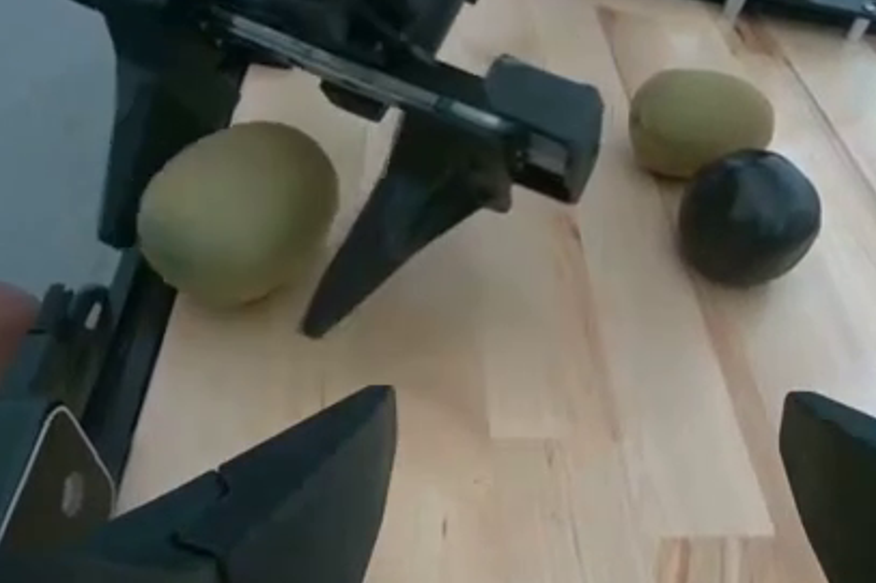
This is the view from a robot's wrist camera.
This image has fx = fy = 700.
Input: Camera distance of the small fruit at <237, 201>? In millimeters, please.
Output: Approximately 207 mm
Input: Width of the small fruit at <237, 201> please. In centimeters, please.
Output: Approximately 6.2 cm
